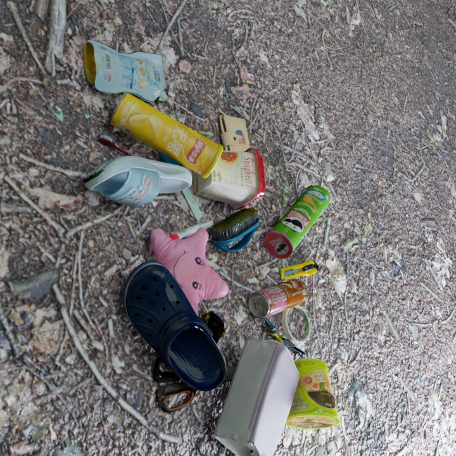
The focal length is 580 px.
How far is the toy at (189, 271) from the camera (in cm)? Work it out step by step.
Edge pixels: (150, 234), (198, 311)
True size parallel to the image plane ≈ 16.8 cm
Apparent size = sqrt((198 - 150)^2 + (311 - 234)^2) = 91 px
Distance from the camera = focal length * true size / apparent size = 580 * 16.8 / 91 = 107.1 cm
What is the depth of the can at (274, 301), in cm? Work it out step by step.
Edge pixels: (249, 308), (306, 288)
True size parallel to the image plane ≈ 13.0 cm
Apparent size = sqrt((306 - 249)^2 + (308 - 288)^2) = 60 px
Distance from the camera = focal length * true size / apparent size = 580 * 13.0 / 60 = 125.7 cm
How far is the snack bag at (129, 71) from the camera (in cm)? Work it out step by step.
Edge pixels: (84, 63), (165, 80)
True size parallel to the image plane ≈ 16.3 cm
Apparent size = sqrt((165 - 84)^2 + (80 - 63)^2) = 83 px
Distance from the camera = focal length * true size / apparent size = 580 * 16.3 / 83 = 113.9 cm
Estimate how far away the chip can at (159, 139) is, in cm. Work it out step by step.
Edge pixels: (116, 107), (216, 163)
True size parallel to the image plane ≈ 21.7 cm
Apparent size = sqrt((216 - 116)^2 + (163 - 107)^2) = 115 px
Distance from the camera = focal length * true size / apparent size = 580 * 21.7 / 115 = 109.4 cm
